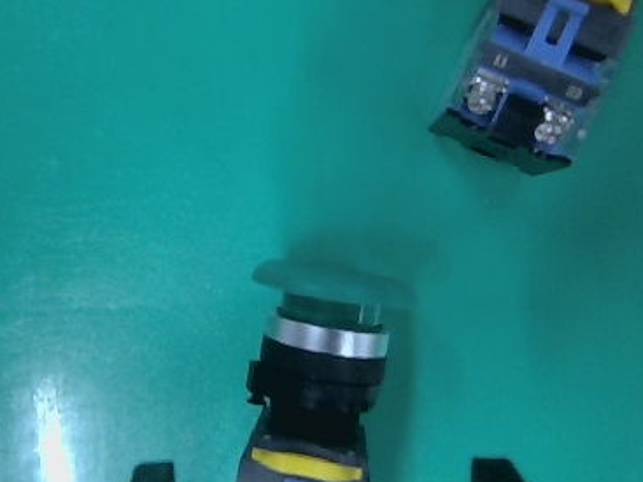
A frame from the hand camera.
What's the camera depth reading for pixel x=20, y=169 (millimeters)? Digits only. 212
What's the distance between pixel x=496, y=312 and pixel x=228, y=430 (millimeters)? Digits only. 75
What is the distance between pixel x=594, y=467 and pixel x=20, y=169, measured point to point (millimeters)? Digits only. 166
What's the camera's distance to pixel x=594, y=467 (millimeters)? Digits only. 210
Pixel x=607, y=200: more than 350 mm from the lens or not? Answer yes or no. no
At what distance from the camera does pixel x=228, y=48 appear (millimeters)? Digits only. 211
Between pixel x=317, y=444 and pixel x=228, y=430, what's closest to the camera? pixel x=317, y=444
